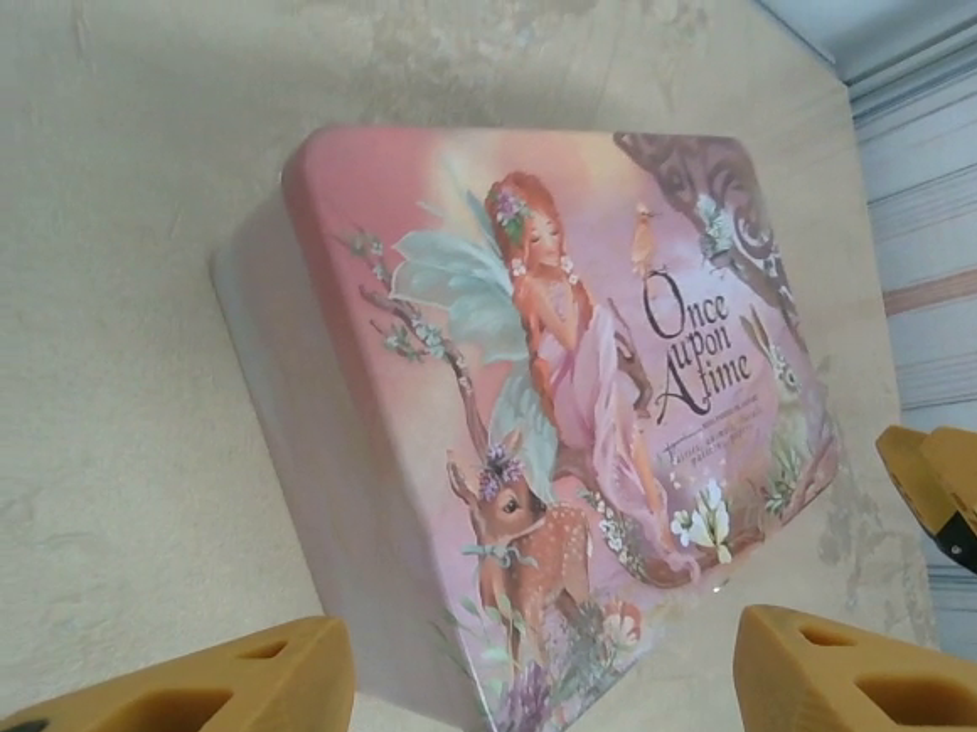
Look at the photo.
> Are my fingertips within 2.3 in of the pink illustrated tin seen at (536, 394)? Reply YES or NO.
NO.
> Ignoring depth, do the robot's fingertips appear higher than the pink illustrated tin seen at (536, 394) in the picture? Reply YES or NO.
NO.
